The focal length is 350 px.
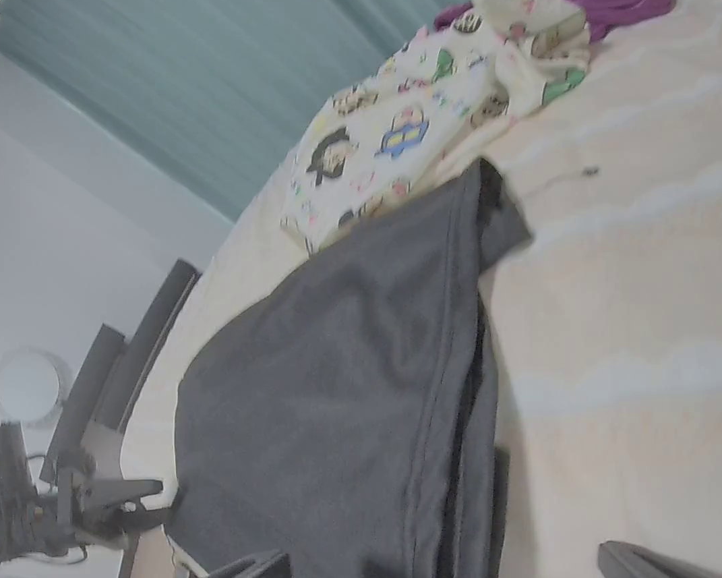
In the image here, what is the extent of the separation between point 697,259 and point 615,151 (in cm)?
8.3

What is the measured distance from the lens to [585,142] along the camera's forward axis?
162mm

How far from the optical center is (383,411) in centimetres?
13.1

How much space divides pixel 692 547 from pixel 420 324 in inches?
4.84

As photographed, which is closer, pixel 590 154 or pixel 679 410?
pixel 679 410

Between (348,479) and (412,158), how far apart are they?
0.223 metres

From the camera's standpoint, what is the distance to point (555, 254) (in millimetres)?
133

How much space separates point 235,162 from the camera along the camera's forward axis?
87.74 inches

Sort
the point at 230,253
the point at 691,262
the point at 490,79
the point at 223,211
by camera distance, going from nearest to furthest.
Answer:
the point at 691,262 < the point at 490,79 < the point at 230,253 < the point at 223,211

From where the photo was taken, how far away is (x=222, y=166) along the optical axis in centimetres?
228.0

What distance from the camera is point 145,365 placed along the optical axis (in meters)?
2.098

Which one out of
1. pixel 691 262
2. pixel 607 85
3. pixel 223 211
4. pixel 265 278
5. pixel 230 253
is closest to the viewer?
pixel 691 262

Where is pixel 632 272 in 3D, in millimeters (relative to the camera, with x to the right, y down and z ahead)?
(93, -11, 101)

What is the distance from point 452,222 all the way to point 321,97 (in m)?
1.823

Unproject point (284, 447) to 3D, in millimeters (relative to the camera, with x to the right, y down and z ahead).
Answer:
(-42, 79, 169)

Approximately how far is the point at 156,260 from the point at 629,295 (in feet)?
8.868

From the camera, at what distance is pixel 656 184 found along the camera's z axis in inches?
4.47

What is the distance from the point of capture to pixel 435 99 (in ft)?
0.912

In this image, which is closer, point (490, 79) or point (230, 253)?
point (490, 79)

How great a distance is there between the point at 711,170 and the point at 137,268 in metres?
2.716

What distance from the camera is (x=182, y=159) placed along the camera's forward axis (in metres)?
2.317

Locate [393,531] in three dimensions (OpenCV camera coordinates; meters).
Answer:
(0.008, 0.077, 0.095)

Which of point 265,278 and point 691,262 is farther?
point 265,278
